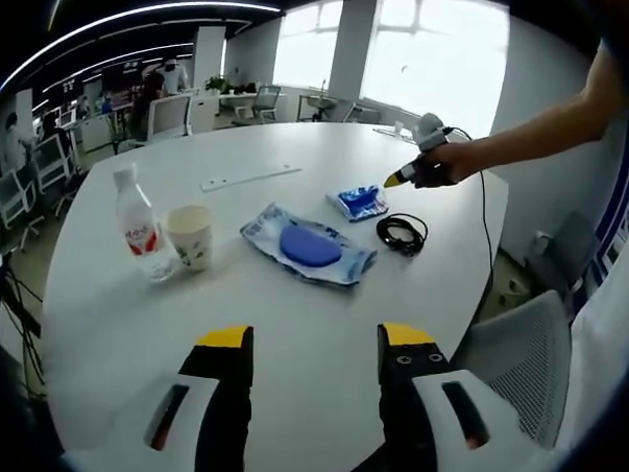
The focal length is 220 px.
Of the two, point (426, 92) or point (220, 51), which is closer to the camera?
point (426, 92)

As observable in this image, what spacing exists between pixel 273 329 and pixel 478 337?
1.002 feet

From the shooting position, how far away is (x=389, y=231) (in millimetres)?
442

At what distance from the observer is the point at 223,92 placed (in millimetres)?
2867

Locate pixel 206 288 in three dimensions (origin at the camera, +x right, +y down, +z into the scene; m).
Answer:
(-0.151, 0.074, 0.276)

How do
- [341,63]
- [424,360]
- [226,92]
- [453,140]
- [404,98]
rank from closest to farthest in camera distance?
[424,360], [453,140], [404,98], [341,63], [226,92]

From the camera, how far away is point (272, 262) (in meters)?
0.335

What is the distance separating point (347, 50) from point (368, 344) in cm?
341.0

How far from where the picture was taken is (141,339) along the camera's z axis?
19.1 cm

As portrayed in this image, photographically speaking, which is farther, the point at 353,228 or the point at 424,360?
the point at 353,228

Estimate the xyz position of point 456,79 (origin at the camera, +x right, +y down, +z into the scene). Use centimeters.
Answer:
(154.0, -167.8, 156.2)

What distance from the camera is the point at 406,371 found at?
0.224 ft

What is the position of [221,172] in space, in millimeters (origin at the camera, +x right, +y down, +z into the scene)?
(-256, -172, 552)

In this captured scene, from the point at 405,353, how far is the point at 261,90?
3514 mm

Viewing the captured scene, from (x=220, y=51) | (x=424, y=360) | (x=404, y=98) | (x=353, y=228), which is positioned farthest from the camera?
(x=220, y=51)

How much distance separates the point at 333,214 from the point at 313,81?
12.128ft

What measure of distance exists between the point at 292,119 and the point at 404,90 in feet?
6.779

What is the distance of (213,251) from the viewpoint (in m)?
0.333

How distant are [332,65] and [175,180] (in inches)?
126.10

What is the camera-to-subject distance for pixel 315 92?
3.049m

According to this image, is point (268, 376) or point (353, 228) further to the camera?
point (353, 228)

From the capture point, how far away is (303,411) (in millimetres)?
175

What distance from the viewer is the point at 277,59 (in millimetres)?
3458
